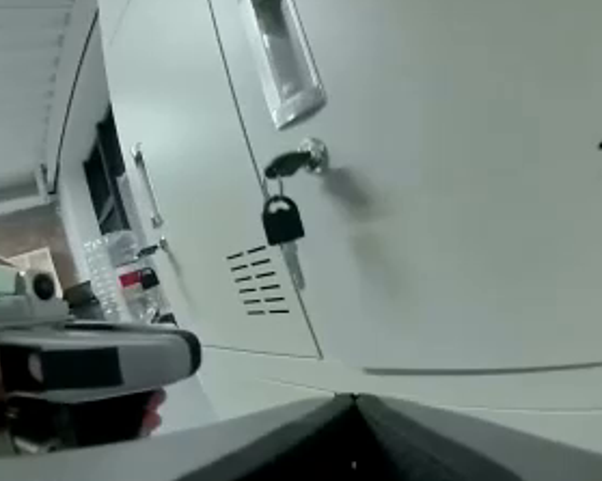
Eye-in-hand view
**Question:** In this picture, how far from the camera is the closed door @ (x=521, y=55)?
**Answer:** 10.4 cm

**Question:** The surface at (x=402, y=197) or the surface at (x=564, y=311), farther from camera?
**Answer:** The surface at (x=402, y=197)

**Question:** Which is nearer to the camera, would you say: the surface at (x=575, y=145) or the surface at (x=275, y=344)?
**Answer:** The surface at (x=575, y=145)

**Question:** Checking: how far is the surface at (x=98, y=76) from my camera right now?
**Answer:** 222.7 cm

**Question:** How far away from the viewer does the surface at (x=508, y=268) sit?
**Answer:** 13.2 cm

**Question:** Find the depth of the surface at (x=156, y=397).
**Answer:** 18.3 cm

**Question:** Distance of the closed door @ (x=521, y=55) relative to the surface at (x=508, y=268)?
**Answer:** 9.5 cm

